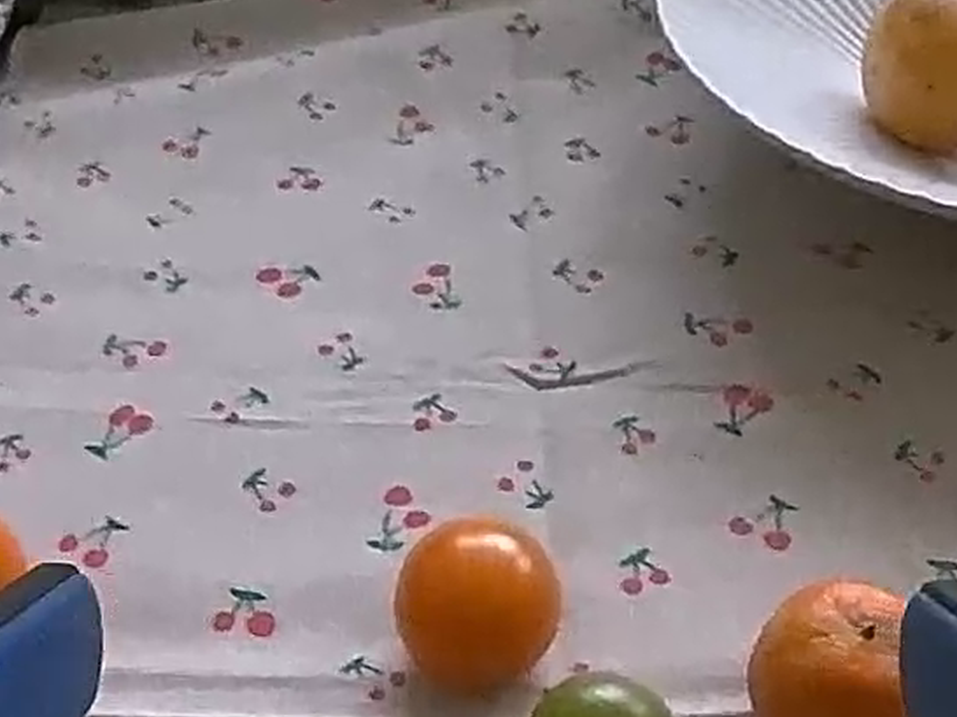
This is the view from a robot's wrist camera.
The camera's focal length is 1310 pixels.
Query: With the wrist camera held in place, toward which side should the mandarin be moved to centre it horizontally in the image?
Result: left
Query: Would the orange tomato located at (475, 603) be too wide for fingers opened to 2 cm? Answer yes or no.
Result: yes
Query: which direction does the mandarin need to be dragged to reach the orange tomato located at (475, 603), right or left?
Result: left
